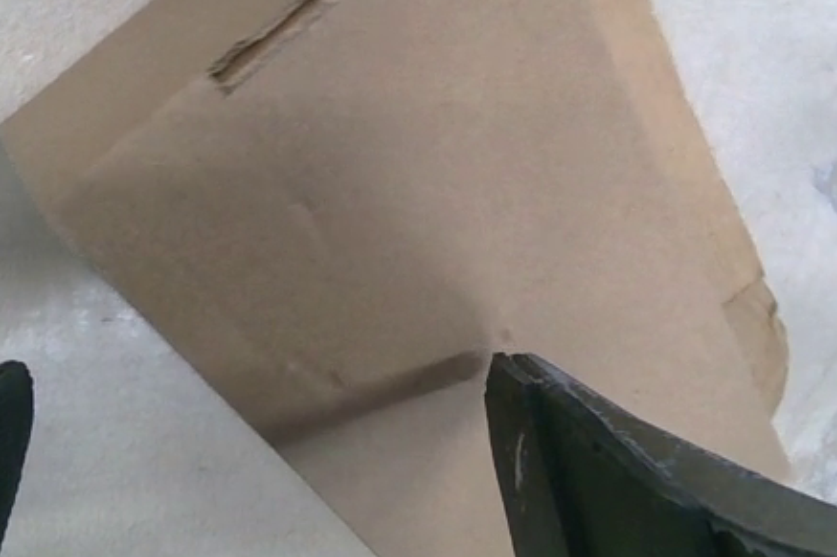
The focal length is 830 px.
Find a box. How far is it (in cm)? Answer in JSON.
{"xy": [339, 163], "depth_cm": 13.1}
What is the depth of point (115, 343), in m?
0.181
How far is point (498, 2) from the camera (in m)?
0.134
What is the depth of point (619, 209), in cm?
16.1
